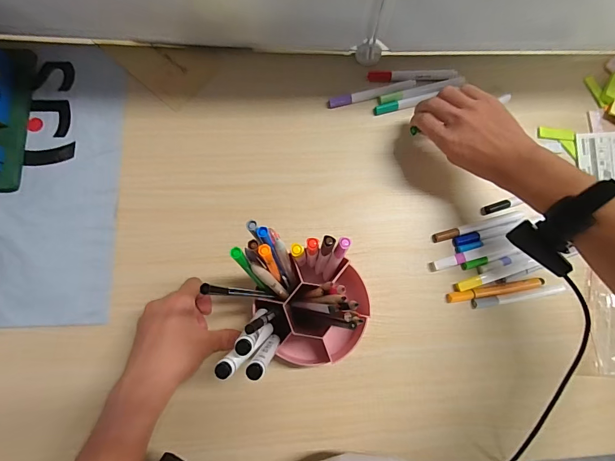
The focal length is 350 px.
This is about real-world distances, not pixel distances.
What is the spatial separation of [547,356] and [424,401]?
162mm

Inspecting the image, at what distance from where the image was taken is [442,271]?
45.5 cm

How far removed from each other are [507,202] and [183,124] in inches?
17.86

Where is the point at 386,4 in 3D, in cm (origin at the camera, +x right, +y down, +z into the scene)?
(9.4, -26.8, 41.1)

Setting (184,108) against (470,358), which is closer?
(470,358)

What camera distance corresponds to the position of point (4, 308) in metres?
0.446

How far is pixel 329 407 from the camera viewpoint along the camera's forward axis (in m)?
0.434

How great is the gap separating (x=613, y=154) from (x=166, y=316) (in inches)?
24.18

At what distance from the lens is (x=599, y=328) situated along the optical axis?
16.91 inches

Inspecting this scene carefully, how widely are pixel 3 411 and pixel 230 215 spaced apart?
0.361 m

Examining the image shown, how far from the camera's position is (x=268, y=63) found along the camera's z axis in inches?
20.33

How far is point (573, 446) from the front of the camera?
42.3 cm

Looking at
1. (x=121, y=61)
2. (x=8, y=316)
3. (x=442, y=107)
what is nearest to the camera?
(x=442, y=107)

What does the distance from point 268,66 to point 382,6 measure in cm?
18.0

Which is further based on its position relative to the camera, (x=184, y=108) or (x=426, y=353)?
(x=184, y=108)

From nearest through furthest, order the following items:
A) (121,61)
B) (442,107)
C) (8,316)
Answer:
1. (442,107)
2. (8,316)
3. (121,61)

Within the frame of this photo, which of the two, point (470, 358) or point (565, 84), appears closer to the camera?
point (470, 358)

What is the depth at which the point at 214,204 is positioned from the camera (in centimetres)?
48.9

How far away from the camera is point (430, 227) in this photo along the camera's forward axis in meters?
0.465

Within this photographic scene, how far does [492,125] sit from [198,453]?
503 mm

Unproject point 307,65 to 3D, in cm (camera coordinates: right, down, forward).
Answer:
(0.1, -24.3, 51.6)

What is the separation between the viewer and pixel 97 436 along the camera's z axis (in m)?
0.328

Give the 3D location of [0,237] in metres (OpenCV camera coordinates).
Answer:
(-0.384, 0.009, 0.460)
